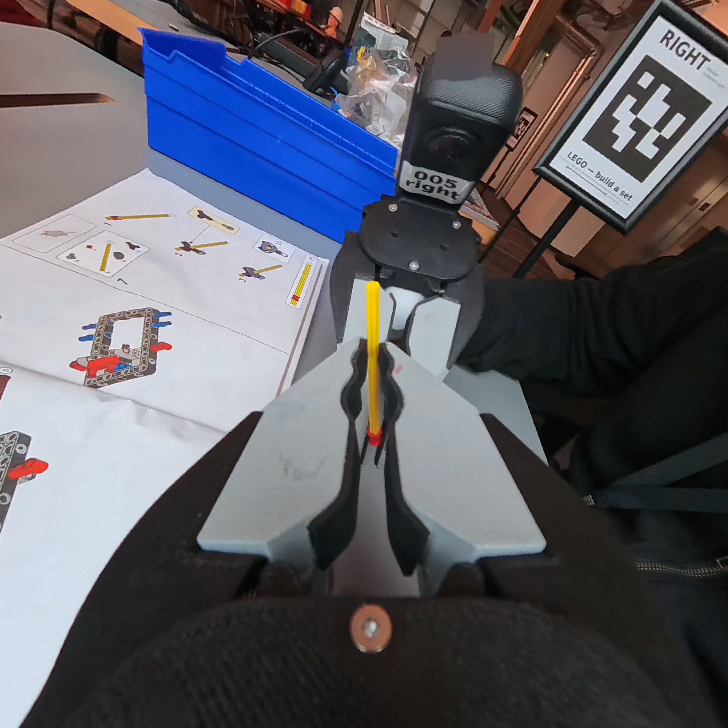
The depth of the point at <422, 582> is 7.3 inches.
The depth of the point at <626, 356> is 14.5 inches.
From the viewpoint of this photo, the point at <389, 256> is 8.3 inches away.
Out of the point at <33, 367> and the point at <207, 216>, the one further from the camera is the point at <207, 216>.
